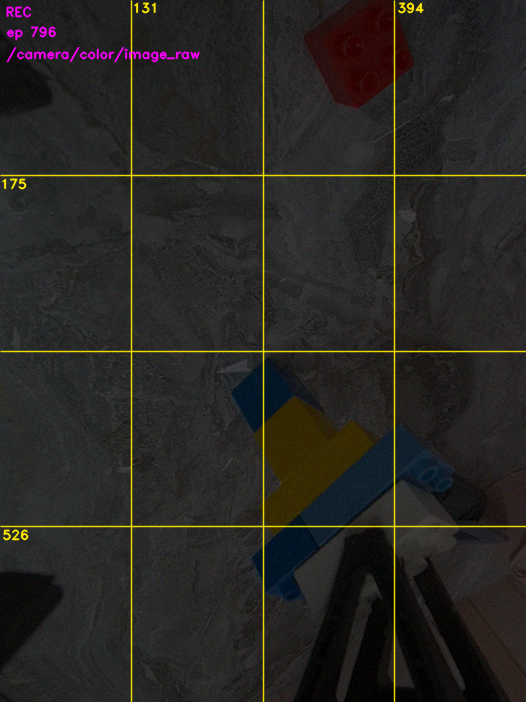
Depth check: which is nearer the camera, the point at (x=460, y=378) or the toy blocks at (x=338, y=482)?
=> the toy blocks at (x=338, y=482)
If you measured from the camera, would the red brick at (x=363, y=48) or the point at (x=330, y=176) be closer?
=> the red brick at (x=363, y=48)
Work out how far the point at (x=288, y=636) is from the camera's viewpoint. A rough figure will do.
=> 20 in
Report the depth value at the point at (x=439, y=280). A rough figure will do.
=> 12 in
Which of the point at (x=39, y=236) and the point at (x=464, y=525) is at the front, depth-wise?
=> the point at (x=39, y=236)
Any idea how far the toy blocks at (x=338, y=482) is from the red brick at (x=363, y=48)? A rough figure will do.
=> 7 in
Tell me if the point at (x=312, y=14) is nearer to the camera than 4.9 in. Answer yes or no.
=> no
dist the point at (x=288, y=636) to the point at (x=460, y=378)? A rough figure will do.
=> 14 in
